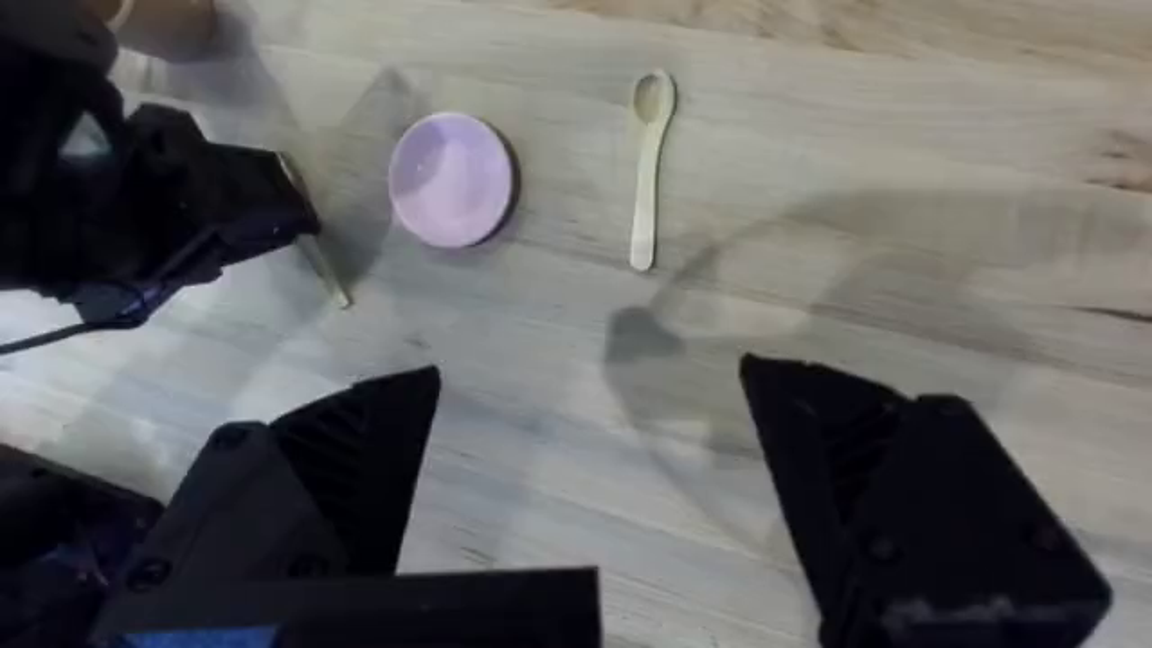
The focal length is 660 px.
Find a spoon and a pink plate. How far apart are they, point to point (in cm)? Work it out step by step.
Spoon: pixel (654, 98), depth: about 36.4 cm
Pink plate: pixel (450, 170), depth: about 39.6 cm
Gap in the image plane: about 12.3 cm
Depth gap = 39.6 - 36.4 = 3.2 cm
Total distance = sqrt(gap in the image plane^2 + depth gap^2) = sqrt(12.3^2 + 3.2^2) = 12.7 cm
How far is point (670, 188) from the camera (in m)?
0.368
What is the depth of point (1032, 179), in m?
0.324
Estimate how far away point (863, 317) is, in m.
0.351
